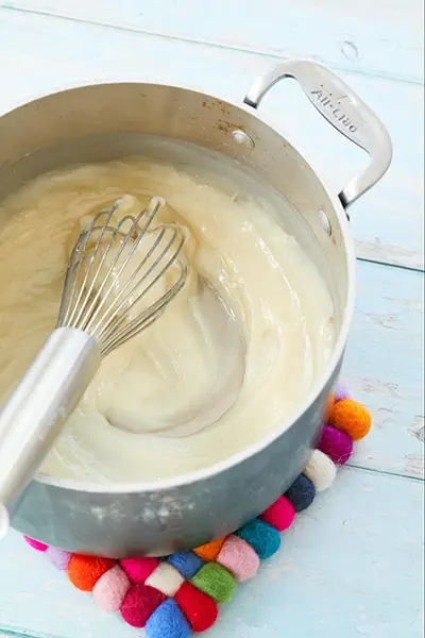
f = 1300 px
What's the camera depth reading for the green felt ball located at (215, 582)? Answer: Approx. 0.65 metres.
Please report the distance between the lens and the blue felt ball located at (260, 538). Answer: Approx. 0.67 metres.
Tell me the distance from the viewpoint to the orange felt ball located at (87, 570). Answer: Approx. 0.65 metres.
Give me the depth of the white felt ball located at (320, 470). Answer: Approx. 0.69 metres.
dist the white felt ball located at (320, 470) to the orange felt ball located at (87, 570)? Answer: Approx. 0.13 metres.
